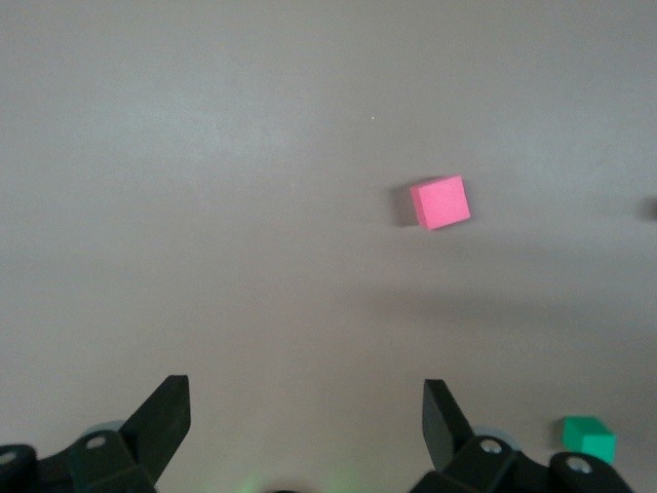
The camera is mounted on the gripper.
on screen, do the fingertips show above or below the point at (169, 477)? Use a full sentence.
The fingertips appear above the point at (169, 477) in the picture.

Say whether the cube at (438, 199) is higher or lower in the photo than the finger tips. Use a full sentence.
The cube at (438, 199) is higher in the photo.

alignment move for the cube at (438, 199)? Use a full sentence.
Aligning the claw with the cube at (438, 199) in the end effector's frame takes 15.3 cm right and 9.8 cm up.

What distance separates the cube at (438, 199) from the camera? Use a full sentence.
From the viewpoint of this photo, the cube at (438, 199) is 53.4 cm away.

